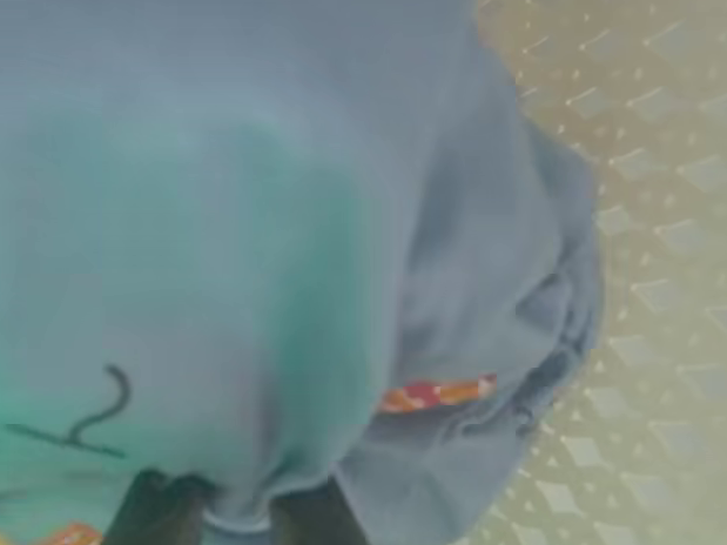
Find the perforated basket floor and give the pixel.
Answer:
(674, 193)

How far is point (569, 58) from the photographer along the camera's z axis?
24.0 centimetres

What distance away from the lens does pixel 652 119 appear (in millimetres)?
269

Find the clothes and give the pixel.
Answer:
(87, 193)

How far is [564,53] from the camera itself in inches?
9.41

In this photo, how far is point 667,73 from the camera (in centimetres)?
26.7
